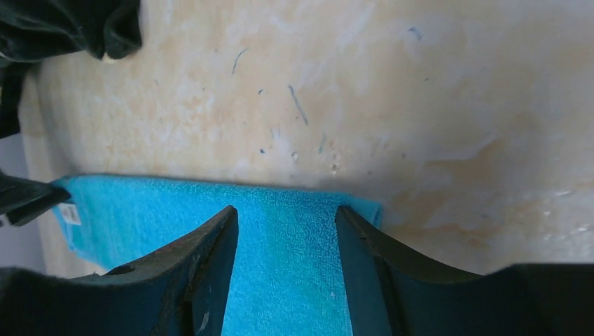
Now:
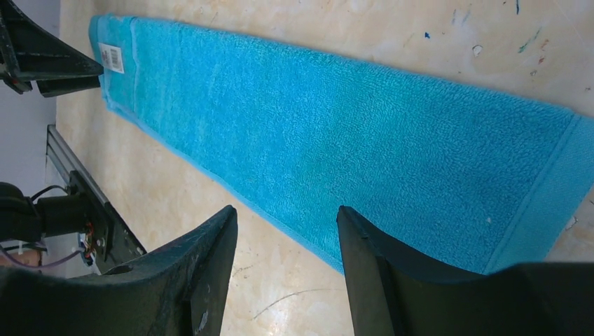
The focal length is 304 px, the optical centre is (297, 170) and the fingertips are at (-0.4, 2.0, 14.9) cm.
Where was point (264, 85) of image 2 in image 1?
[169, 216]
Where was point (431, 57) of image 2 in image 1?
[270, 167]
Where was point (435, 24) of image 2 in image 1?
[264, 142]
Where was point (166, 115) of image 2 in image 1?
[115, 254]
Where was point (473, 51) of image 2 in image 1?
[294, 157]
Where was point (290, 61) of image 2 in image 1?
[174, 196]
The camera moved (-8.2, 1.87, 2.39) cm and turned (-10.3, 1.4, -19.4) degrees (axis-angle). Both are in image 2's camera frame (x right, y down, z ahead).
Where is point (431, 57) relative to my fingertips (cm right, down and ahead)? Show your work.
Same point in image 1: (270, 167)
Lens distortion: small
Corrected for the turn = (270, 167) rotated by (10.3, -1.4, 19.4) degrees = (274, 102)
Parallax in x = 274 − 431 = -157 px
Pixels from centre = 274 − 297 = -23 px
Depth = (focal length × move right − pixels from centre × move ahead) ÷ parallax = (304 × (-8.2) − (-23) × 2.39) ÷ (-157) = (-2492.8 − (-54.97)) ÷ (-157) = -2437.83 ÷ (-157) = 15.5 cm
Right of the camera = (x − centre x) × depth ÷ focal length = (431 − 297) × 15.5 ÷ 304 = 6.8 cm
Down from the camera = (y − centre y) × depth ÷ focal length = (57 − 170) × 15.5 ÷ 304 = -5.8 cm
From the fingertips = (right, down, depth) − fingertips = (6.8, -5.8, 15.5) − (-0.4, 2.0, 14.9) = (7.2, -7.8, 0.6) cm
Would the fingertips close on that exact spot? no
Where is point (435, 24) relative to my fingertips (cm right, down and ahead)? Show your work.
Same point in image 1: (264, 142)
Lens distortion: small
Corrected for the turn = (264, 142) rotated by (10.3, -1.4, 19.4) degrees = (276, 75)
Parallax in x = 276 − 435 = -159 px
Pixels from centre = 276 − 297 = -21 px
Depth = (focal length × move right − pixels from centre × move ahead) ÷ parallax = (304 × (-8.2) − (-21) × 2.39) ÷ (-159) = (-2492.8 − (-50.19)) ÷ (-159) = -2442.61 ÷ (-159) = 15.4 cm
Right of the camera = (x − centre x) × depth ÷ focal length = (435 − 297) × 15.4 ÷ 304 = 7.0 cm
Down from the camera = (y − centre y) × depth ÷ focal length = (24 − 170) × 15.4 ÷ 304 = -7.4 cm
From the fingertips = (right, down, depth) − fingertips = (7.0, -7.4, 15.4) − (-0.4, 2.0, 14.9) = (7.4, -9.4, 0.5) cm
Would the fingertips close on that exact spot? no
